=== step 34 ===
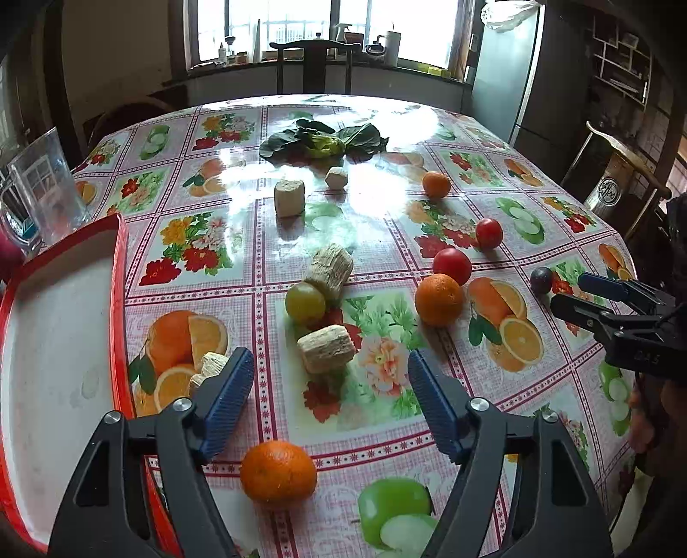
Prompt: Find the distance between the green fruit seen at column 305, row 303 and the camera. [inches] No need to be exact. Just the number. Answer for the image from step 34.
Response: 6

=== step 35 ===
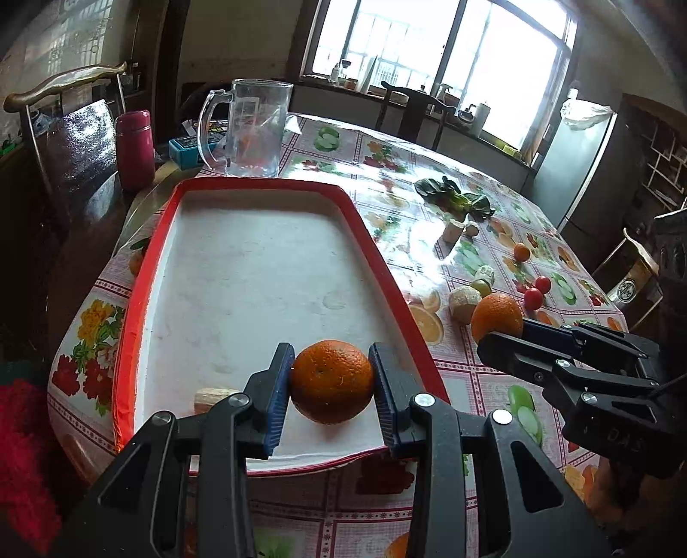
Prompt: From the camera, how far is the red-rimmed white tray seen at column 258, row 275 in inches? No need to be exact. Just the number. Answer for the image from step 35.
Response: 9

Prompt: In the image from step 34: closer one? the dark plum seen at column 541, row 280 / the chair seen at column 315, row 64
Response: dark plum

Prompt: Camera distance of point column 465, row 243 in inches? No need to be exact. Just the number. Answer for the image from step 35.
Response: 15

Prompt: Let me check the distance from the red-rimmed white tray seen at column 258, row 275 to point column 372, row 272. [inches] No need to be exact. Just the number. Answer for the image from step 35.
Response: 4

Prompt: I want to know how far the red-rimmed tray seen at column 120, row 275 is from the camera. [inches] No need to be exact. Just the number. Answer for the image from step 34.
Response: 7

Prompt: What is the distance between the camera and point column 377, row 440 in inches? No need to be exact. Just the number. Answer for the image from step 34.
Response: 5

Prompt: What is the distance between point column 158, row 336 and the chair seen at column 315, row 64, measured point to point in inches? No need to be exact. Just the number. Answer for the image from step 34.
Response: 58

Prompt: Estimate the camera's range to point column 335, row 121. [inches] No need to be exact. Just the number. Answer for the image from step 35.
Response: 20

